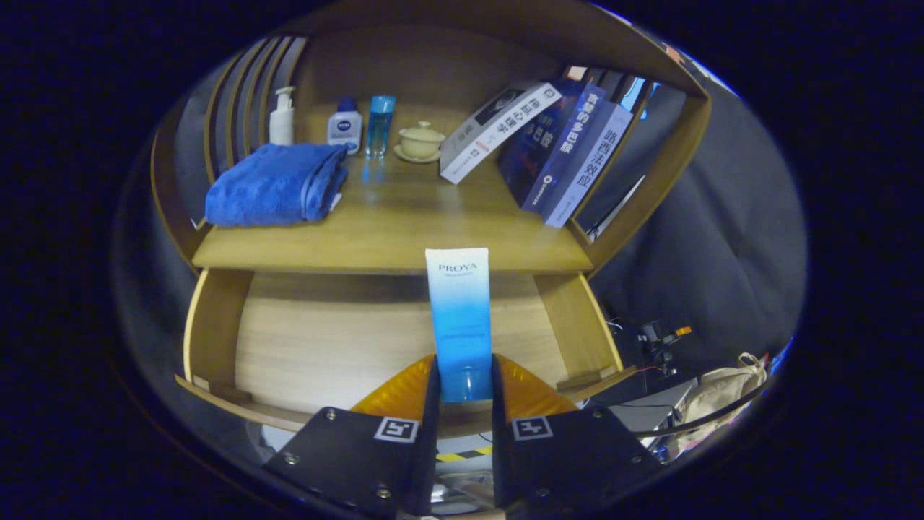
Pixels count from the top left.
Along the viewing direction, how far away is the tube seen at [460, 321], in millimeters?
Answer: approx. 140 millimeters
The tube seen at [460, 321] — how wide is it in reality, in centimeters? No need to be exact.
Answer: approx. 4 centimeters
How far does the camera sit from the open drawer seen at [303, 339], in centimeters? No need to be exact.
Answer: approx. 24 centimeters
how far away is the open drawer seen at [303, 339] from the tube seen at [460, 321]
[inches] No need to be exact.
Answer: approx. 10 inches
